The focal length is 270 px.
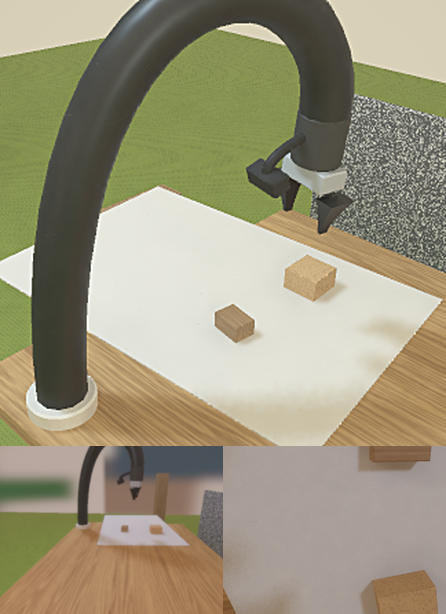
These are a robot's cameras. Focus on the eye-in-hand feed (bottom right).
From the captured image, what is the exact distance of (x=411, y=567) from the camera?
12.14 inches

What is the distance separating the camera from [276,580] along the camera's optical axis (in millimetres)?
311

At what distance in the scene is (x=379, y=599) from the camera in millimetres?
277

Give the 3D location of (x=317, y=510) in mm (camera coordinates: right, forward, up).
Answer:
(-17, 283, 20)

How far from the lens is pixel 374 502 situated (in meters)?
0.281

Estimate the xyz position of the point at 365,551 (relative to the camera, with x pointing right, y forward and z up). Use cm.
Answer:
(3.5, 30.0, -2.4)

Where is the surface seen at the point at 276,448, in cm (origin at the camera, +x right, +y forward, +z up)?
(-5.4, 26.2, 7.6)

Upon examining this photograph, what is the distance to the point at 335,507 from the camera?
28.3 centimetres

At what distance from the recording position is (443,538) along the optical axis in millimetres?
296

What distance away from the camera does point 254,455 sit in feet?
0.866

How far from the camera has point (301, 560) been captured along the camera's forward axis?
303mm

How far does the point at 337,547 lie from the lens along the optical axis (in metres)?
0.298

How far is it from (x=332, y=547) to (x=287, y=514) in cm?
5.9
